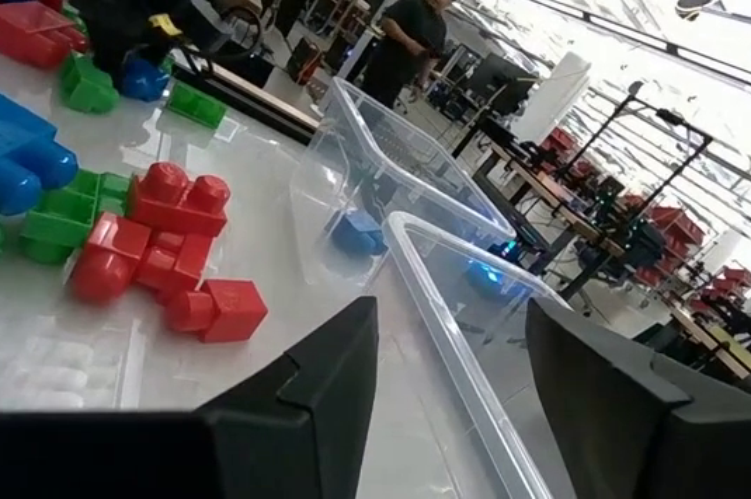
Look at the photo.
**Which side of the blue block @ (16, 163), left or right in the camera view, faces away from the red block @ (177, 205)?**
left

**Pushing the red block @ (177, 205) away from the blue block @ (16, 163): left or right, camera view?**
right

